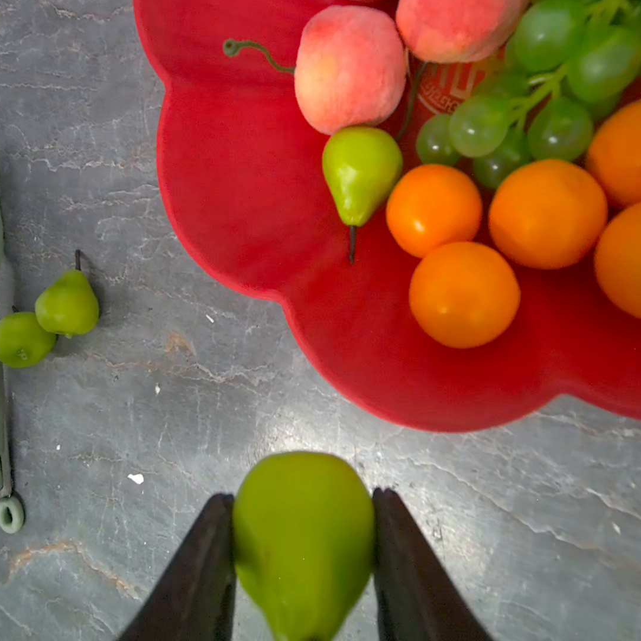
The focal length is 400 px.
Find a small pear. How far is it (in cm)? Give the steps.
Location: (360, 171)
Edges: (333, 200), (397, 180)
Span in the image = sqrt((397 - 333)**2 + (200 - 180)**2) = 67 px
Real span ~ 2.4 cm
Depth = focal length * real span / span in the image = 400 * 2.4 / 67 = 14.3 cm
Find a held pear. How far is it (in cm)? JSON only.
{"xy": [303, 551], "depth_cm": 7.5}
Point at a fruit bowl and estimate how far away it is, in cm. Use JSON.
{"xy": [238, 177], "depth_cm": 16.0}
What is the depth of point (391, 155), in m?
0.144
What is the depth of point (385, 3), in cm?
15.9
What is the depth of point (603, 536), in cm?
15.1
